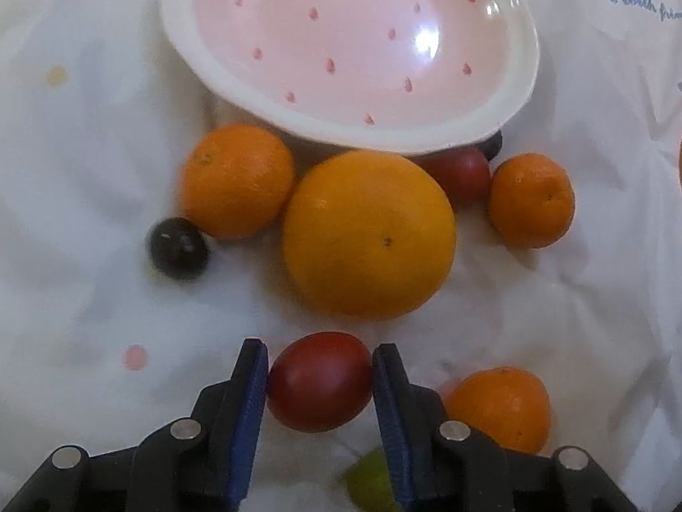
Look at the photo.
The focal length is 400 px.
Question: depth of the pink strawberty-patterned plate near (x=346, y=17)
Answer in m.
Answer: 0.190 meters.

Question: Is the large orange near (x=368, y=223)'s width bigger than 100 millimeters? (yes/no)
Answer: no

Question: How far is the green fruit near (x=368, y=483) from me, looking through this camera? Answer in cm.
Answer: It's 12.4 centimeters away.

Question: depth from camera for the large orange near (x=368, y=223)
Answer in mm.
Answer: 126 millimeters, roughly.

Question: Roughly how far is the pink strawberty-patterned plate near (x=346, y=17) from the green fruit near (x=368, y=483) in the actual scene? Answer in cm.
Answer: It comes to 21.7 centimeters.

